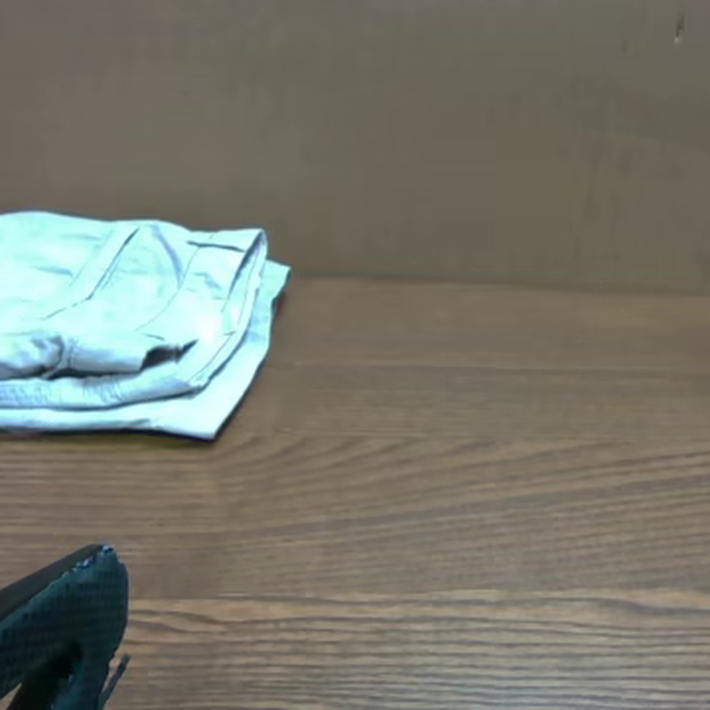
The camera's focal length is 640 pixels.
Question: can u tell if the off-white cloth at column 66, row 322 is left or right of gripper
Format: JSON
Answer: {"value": "left"}

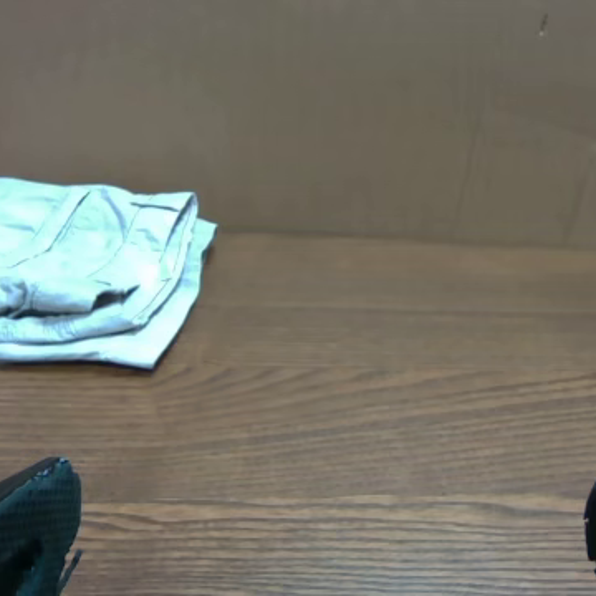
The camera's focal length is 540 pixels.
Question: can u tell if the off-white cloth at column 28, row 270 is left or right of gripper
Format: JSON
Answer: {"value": "left"}

